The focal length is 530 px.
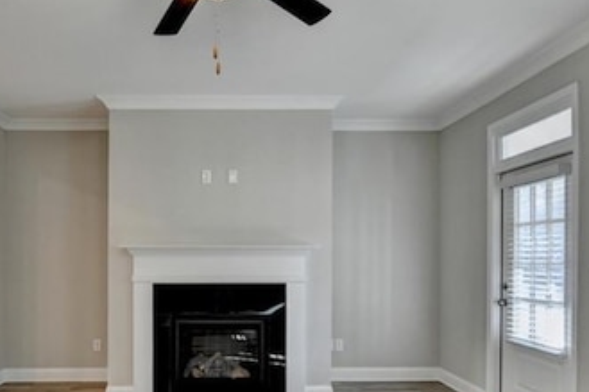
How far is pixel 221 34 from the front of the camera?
11.2ft

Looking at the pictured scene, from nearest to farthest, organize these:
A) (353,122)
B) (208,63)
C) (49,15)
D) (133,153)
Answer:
(49,15)
(208,63)
(133,153)
(353,122)

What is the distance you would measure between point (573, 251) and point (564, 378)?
2.82 feet

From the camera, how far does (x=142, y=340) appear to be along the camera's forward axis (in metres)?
4.34

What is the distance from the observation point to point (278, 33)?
3.43 metres

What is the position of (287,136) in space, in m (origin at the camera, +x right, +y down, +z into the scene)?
(-0.09, -0.51, 4.81)

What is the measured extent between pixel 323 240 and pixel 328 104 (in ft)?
3.97

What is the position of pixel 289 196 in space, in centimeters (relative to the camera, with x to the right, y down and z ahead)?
(-7, 1, 477)

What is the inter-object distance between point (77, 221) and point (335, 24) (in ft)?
10.9

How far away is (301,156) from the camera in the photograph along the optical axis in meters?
4.81

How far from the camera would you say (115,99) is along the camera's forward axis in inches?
180

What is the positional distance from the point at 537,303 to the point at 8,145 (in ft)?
16.6

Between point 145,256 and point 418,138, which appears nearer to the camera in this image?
point 145,256

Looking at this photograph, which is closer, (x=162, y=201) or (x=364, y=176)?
(x=162, y=201)

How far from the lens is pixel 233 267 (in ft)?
14.7

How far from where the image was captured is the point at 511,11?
3310mm

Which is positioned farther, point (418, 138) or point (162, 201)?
point (418, 138)

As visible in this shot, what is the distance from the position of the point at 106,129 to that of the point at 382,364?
3.71 meters

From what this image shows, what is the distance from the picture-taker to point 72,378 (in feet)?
16.5

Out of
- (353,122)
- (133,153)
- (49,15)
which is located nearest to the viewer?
(49,15)

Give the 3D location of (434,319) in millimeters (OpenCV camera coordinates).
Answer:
(1409, 1285, 5500)

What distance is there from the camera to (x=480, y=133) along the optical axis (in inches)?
194

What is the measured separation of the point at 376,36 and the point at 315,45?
398 millimetres
